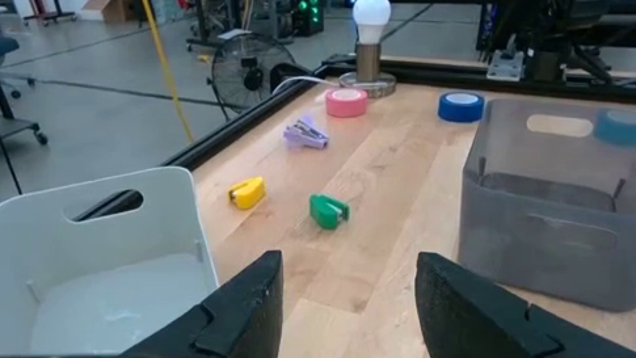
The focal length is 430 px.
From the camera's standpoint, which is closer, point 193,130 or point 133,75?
point 193,130

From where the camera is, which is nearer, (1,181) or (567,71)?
(567,71)

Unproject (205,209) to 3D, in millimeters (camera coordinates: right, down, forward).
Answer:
(-113, 30, 424)

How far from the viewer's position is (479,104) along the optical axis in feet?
1.92

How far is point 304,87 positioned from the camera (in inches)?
28.76

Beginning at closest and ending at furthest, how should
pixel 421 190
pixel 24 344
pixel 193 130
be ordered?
pixel 24 344 < pixel 421 190 < pixel 193 130

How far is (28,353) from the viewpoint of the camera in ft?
0.89

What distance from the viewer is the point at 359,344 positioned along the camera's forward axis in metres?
0.28

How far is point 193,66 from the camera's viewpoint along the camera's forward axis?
422.5 cm

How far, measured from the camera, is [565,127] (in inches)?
16.99

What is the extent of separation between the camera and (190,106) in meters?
3.27

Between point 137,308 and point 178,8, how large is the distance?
6.27 m

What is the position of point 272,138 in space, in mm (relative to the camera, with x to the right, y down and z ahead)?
(-62, -54, 570)

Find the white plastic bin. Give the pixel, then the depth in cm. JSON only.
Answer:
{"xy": [81, 277], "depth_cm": 33.0}

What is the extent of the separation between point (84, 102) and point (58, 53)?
2.19m

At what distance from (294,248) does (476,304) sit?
0.30 meters

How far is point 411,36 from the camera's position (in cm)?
422.2

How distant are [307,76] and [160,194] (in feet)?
1.57
